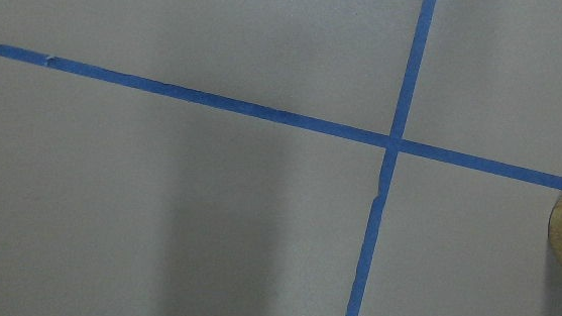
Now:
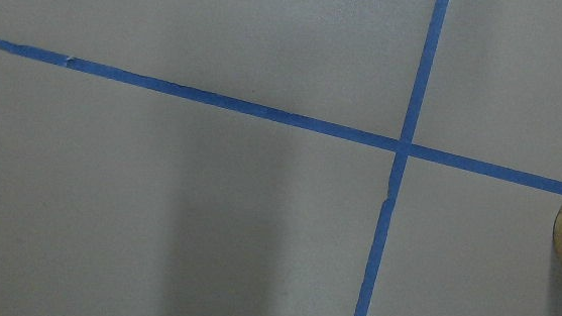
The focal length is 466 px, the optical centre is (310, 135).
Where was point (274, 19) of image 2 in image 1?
[260, 14]
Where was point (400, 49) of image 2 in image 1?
[389, 43]
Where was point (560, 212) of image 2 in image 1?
[555, 207]
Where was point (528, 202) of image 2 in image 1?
[522, 197]
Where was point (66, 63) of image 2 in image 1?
[46, 62]
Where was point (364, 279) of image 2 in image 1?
[356, 277]
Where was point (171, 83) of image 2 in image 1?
[154, 81]
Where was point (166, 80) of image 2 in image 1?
[150, 78]
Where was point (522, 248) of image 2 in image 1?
[516, 244]
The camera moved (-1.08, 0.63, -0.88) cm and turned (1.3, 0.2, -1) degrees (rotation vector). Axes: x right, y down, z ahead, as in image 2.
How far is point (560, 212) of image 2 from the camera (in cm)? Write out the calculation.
In image 1: (555, 207)
Lens distortion: small
Without the rotation = (555, 207) rotated by (-1.3, -0.2, 1) degrees = (552, 222)
Parallax in y = 222 - 212 = 10 px
Pixels from centre = 222 - 135 = 87 px
Depth = (focal length × move down - pixels from centre × move ahead) / parallax = (466 × 0.63 - 87 × (-0.88)) / 10 = (293.58 - (-76.56)) / 10 = 370.14 / 10 = 37.0 cm
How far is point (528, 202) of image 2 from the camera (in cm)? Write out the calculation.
In image 1: (522, 197)
Lens distortion: small
Without the rotation = (522, 197) rotated by (-1.3, -0.2, 1) degrees = (520, 211)
Parallax in y = 211 - 202 = 9 px, too small to triangulate
Depth by eye ≈ 37.4 cm
